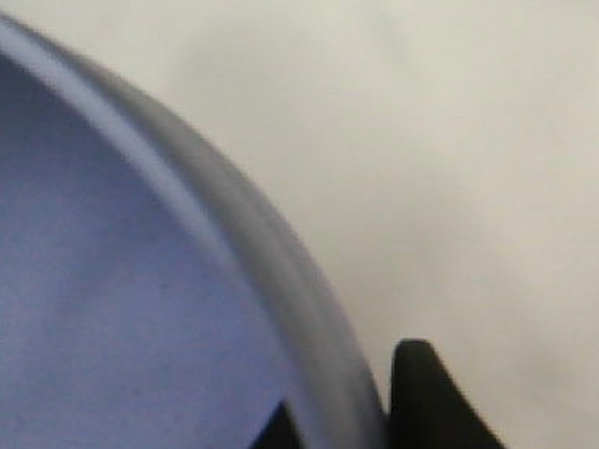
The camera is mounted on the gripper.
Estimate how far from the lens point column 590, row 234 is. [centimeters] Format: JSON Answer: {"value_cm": 31.4}
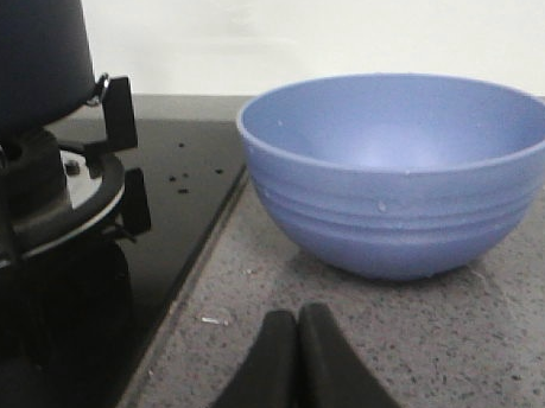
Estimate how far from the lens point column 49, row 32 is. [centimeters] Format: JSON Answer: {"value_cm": 28.9}
